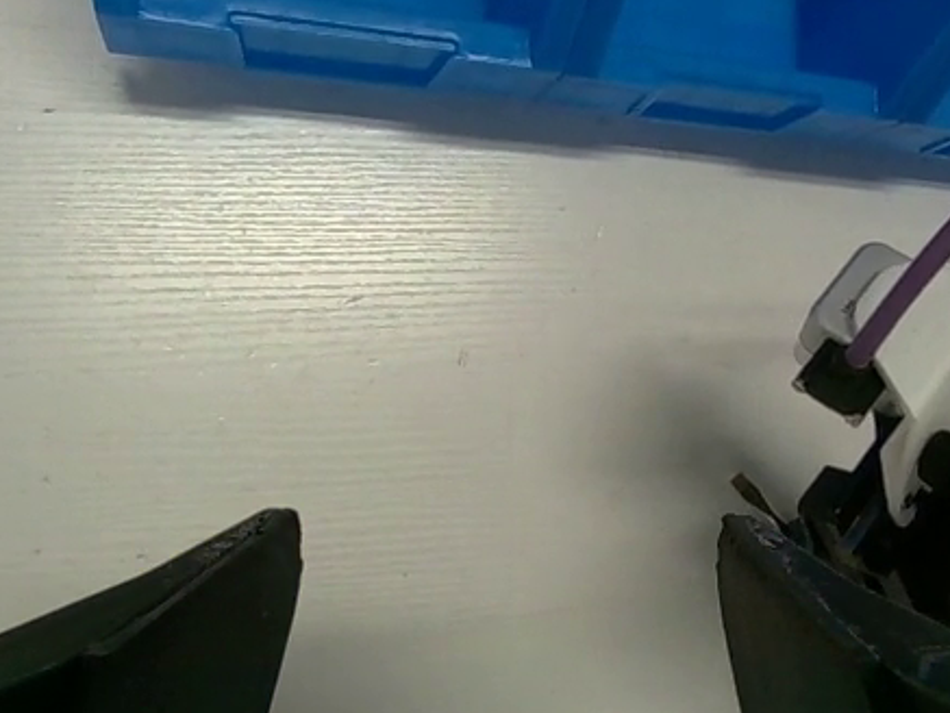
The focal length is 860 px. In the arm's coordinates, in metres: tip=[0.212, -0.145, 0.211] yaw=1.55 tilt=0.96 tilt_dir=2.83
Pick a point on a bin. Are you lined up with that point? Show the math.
Bin: pixel (727, 16)
Going straight down, the gripper lands at: (332, 486)
Offset right in the image: about 0.173 m
Offset up in the image: about 0.212 m
Image right, in the arm's axes = (cos(yaw), sin(yaw)) = (cos(1.55), sin(1.55)) = (0.021, 1.000)
Image up, in the arm's axes = (-sin(yaw), cos(yaw)) = (-1.000, 0.021)
Move = offset right * image right + offset up * image up = 0.173 * (0.021, 1.000) + 0.212 * (-1.000, 0.021) = (-0.208, 0.177) m
Target = tip + move = (0.212, -0.145) + (-0.208, 0.177) = (0.004, 0.032) m
Distance to move = sqrt((-0.208)^2 + 0.177^2) = 0.273 m
Lined up (within 0.02 m)? 0.273 >= 0.02, so no
